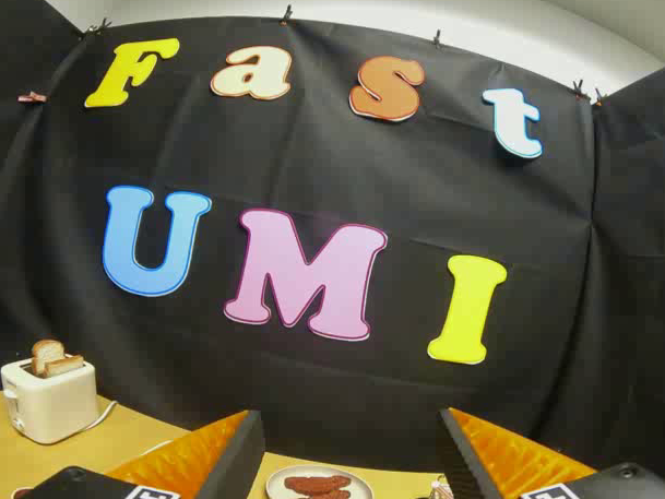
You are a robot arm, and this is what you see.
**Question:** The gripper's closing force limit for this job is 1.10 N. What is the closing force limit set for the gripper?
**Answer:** 1.10 N

**Question:** Let me know the depth of the plate seen at [319, 495].
**Answer:** 0.514 m.

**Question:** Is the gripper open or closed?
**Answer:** It is open.

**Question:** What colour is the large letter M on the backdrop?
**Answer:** The letter M is pinkish purple.

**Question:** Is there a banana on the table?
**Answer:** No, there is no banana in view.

